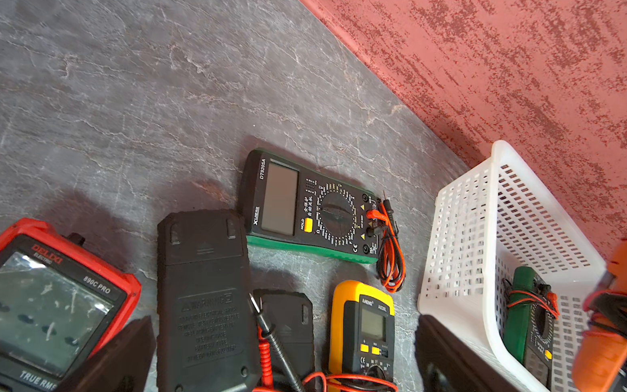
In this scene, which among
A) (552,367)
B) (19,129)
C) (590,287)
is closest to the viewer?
(19,129)

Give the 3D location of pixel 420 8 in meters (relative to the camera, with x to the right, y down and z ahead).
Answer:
(0.147, -0.244, 0.381)

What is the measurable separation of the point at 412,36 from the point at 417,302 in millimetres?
354

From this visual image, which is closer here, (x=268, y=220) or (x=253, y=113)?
(x=268, y=220)

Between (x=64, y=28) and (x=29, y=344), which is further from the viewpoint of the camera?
(x=64, y=28)

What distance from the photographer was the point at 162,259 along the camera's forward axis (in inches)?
7.07

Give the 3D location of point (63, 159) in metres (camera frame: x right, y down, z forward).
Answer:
(-0.189, -0.025, 0.183)

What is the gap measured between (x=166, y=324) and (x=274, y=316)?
0.086m

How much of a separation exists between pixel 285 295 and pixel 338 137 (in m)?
0.205

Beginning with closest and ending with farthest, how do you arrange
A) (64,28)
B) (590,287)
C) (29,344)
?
(29,344) < (64,28) < (590,287)

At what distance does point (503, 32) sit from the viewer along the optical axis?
381 millimetres

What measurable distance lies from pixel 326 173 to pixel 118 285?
0.784ft

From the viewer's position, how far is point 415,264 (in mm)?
396

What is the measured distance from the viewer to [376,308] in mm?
292

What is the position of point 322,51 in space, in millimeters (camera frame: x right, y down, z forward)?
(12, -196, 385)

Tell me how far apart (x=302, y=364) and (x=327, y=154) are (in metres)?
0.213

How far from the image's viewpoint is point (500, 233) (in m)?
0.502

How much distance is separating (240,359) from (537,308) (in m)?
0.490

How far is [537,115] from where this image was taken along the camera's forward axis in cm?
46.6

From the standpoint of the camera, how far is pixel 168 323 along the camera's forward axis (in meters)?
0.169

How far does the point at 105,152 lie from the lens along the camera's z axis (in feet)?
0.658

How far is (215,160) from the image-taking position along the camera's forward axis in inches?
10.04

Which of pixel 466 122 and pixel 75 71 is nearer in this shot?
pixel 75 71
